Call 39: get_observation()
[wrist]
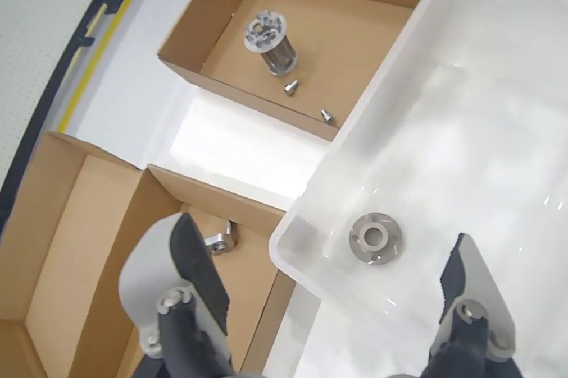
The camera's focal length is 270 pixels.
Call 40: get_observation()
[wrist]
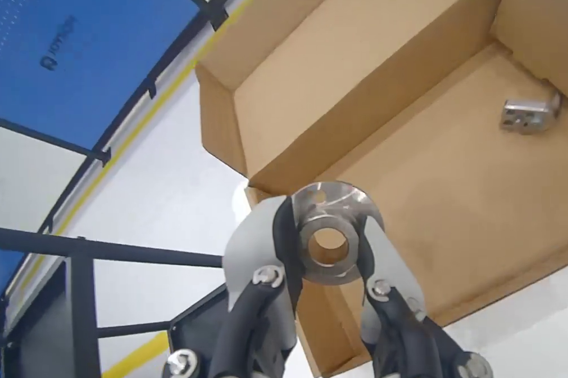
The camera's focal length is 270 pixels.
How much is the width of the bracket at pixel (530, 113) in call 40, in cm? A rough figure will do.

3

